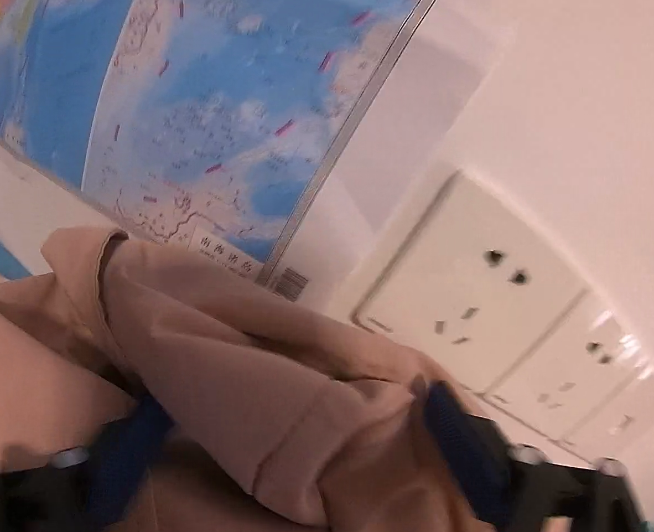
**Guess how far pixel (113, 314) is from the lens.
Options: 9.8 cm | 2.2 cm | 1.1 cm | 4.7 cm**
9.8 cm

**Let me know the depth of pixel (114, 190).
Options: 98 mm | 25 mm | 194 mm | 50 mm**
194 mm

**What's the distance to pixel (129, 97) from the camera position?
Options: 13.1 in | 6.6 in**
6.6 in

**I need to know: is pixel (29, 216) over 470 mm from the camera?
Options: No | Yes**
No

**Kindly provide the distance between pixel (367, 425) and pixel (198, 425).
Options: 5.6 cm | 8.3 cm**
5.6 cm

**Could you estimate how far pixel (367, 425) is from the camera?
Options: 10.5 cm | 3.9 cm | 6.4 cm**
10.5 cm

